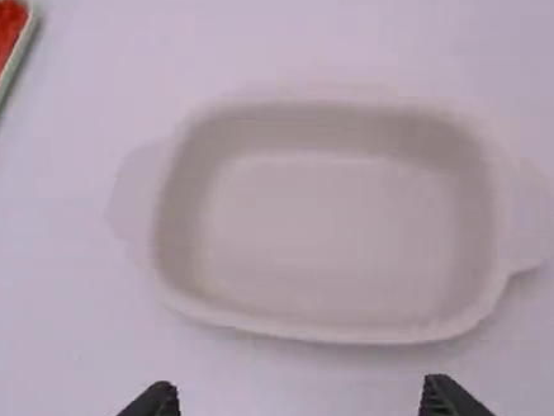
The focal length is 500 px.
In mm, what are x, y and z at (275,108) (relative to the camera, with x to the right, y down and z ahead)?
(-1, -61, 310)

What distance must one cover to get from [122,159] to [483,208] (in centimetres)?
23.8

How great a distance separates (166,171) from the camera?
0.955 ft

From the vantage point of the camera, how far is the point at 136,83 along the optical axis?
15.06 inches

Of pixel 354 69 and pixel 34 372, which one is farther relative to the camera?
pixel 354 69

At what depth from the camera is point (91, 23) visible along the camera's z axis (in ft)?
1.375

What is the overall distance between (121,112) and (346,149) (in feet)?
0.555

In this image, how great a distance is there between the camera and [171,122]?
0.361 m

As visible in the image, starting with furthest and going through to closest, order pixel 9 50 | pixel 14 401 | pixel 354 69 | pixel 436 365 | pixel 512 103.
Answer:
pixel 9 50 → pixel 354 69 → pixel 512 103 → pixel 14 401 → pixel 436 365

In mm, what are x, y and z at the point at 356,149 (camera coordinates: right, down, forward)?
(52, -38, 322)

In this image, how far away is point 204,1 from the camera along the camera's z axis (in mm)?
415

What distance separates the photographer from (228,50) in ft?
1.269

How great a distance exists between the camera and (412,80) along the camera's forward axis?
0.352 metres

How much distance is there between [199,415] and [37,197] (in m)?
0.187

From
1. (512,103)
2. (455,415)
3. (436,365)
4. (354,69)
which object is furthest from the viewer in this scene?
(354,69)

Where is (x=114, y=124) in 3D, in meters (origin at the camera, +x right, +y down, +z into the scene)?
(-0.117, -0.060, 0.366)

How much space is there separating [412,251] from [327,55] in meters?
0.168

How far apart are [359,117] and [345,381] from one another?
155 millimetres

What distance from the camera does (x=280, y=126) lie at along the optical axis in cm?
31.8

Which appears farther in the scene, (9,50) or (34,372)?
(9,50)

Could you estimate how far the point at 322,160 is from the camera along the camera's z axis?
327 mm

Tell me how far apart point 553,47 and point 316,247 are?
0.230 m

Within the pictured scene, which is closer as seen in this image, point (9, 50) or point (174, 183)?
point (174, 183)
